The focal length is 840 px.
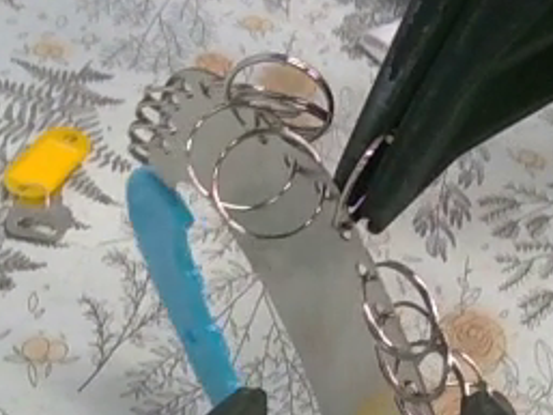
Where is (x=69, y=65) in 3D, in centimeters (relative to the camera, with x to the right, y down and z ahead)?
(-9.9, -6.8, 43.1)

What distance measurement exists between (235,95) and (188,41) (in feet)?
0.95

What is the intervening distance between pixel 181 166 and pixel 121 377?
15.6 cm

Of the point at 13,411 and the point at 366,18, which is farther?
the point at 366,18

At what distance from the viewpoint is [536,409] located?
31.2 cm

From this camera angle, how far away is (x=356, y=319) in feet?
0.57

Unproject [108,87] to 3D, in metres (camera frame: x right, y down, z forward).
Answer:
(-0.079, -0.056, 0.422)

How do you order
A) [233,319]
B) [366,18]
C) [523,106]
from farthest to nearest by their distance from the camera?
[366,18] > [233,319] > [523,106]

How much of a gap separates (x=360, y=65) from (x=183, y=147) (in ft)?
0.94

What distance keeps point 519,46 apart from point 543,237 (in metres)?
0.23

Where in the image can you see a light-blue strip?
[186, 291]

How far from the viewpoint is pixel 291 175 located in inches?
6.71

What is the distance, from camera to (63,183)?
376 millimetres

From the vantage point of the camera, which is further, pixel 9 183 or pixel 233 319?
pixel 9 183

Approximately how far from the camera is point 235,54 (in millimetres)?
448

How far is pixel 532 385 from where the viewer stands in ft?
1.05

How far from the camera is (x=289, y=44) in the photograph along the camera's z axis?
0.46 meters

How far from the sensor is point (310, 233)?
17.2 cm

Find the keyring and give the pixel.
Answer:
(280, 162)
